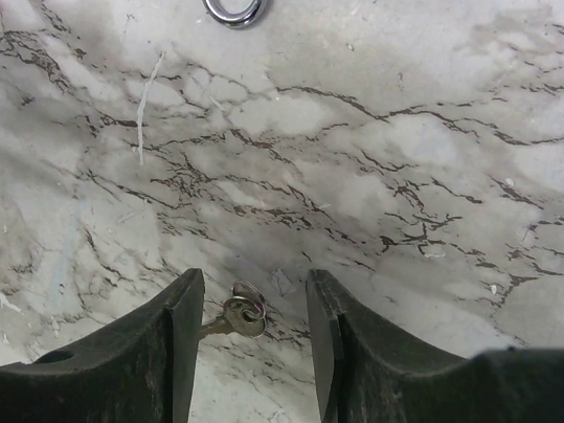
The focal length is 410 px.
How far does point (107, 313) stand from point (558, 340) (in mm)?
182

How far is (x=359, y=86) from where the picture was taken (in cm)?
12.9

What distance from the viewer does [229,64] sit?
5.51 inches

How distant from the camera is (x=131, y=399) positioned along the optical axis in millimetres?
72

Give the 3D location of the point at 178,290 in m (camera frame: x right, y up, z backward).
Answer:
(-0.030, -0.023, -0.117)

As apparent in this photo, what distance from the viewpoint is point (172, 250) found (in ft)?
0.554

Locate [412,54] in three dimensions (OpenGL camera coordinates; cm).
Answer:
(3.8, 4.6, -12.2)

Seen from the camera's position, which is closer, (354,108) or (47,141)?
(354,108)

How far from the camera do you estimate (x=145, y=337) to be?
0.084 meters

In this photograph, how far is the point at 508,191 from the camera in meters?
0.124

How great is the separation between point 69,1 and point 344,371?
0.521 feet

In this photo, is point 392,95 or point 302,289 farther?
point 302,289

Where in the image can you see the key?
[241,314]

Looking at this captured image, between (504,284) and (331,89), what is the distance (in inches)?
3.28

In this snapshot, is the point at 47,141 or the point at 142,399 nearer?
the point at 142,399

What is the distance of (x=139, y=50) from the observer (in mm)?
149

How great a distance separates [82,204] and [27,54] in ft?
0.208

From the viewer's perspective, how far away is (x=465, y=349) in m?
0.142
